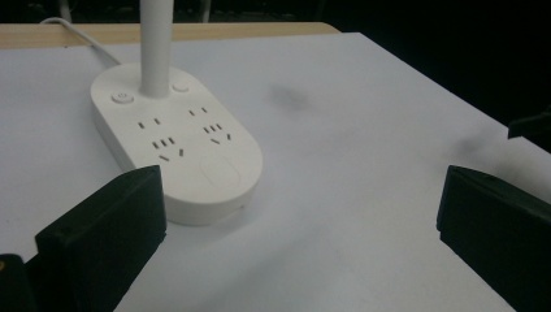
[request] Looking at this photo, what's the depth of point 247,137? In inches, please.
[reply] approx. 9.7 in
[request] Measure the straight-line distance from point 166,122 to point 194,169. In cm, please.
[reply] approx. 5.2 cm
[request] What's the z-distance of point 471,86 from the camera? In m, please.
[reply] approx. 0.986 m
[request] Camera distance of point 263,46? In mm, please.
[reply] approx. 453 mm
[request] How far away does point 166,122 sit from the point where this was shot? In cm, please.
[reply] approx. 22.8 cm
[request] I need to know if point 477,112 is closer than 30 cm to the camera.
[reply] no
